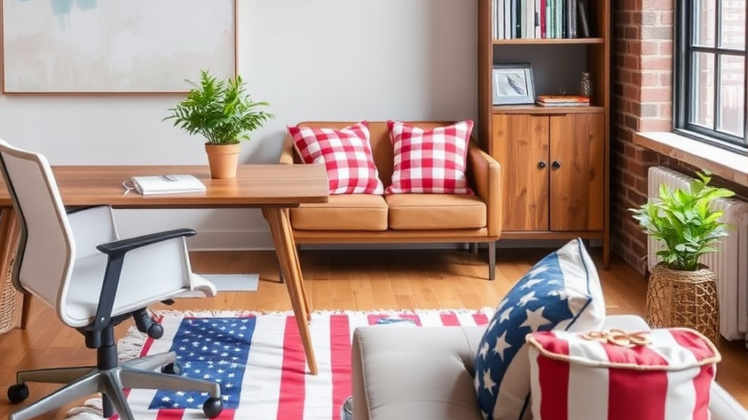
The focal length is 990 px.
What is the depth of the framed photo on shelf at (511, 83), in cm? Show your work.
Opposite edges: (492, 86), (534, 86)
Physical span ≈ 22.6 cm
Apparent span = 534 - 492 = 42 px
Distance from the camera = focal length · physical span / apparent span = 990 · 22.6 / 42 = 532.7 cm
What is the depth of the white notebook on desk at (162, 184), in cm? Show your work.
Opposite edges: (128, 187), (204, 184)
Physical span ≈ 27.5 cm
Apparent span = √((204 - 128)² + (187 - 184)²) = 76 px
Distance from the camera = focal length · physical span / apparent span = 990 · 27.5 / 76 = 358.2 cm
